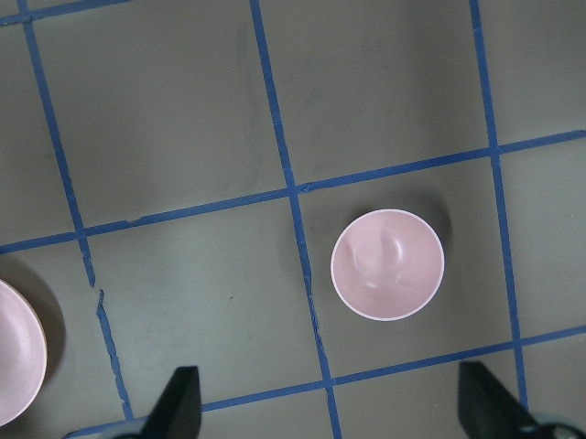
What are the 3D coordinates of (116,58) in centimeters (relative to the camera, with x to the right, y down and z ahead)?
(-18.8, -17.2, 45.0)

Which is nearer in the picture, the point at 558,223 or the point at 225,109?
the point at 225,109

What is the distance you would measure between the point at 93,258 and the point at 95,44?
232 mm

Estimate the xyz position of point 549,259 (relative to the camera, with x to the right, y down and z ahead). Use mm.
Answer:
(303, 46, 504)

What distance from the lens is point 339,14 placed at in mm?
453

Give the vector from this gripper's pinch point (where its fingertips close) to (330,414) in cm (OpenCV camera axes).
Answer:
(3.2, 18.0, 36.1)

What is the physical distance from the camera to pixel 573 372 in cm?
52.6

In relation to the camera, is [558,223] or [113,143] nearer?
[113,143]

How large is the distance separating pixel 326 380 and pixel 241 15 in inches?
16.85

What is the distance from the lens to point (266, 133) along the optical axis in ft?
1.536

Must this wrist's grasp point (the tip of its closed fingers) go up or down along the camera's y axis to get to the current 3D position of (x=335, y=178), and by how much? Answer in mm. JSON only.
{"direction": "up", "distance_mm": 105}

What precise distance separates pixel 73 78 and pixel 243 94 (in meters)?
0.180

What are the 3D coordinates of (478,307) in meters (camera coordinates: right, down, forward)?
(0.221, 0.104, 0.510)

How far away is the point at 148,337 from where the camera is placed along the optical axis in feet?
1.628

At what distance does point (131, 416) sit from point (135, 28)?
0.444m

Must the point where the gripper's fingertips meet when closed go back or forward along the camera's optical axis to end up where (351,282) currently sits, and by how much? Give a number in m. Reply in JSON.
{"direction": "forward", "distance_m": 0.319}

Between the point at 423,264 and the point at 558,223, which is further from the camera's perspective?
the point at 558,223

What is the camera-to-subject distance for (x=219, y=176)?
18.62 inches

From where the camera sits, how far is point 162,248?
0.482 meters

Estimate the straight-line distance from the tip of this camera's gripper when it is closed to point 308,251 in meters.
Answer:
0.331

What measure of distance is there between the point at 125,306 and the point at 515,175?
473 millimetres

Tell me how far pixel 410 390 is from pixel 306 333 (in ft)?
0.492

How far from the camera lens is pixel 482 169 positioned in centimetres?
48.5

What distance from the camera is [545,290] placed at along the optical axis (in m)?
0.509

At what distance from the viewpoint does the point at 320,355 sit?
1.674ft
